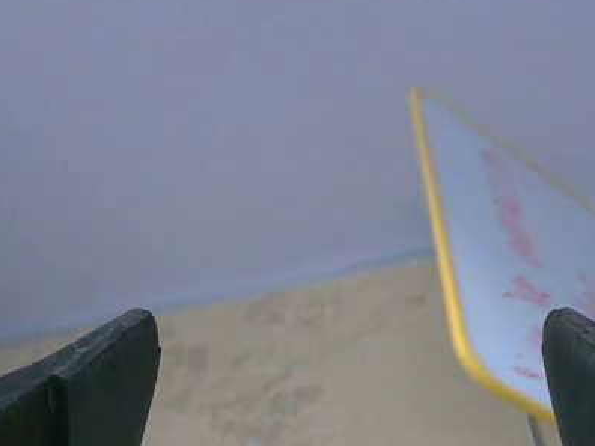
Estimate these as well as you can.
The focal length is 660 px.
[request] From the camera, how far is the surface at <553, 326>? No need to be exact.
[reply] Maybe 14 cm.
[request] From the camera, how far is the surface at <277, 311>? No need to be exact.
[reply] Maybe 80 cm.
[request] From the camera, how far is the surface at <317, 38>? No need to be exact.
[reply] Maybe 68 cm.
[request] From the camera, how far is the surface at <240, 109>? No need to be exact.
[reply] Maybe 74 cm.
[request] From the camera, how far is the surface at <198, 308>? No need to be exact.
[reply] Maybe 87 cm.
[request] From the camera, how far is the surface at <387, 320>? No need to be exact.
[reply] Maybe 71 cm.
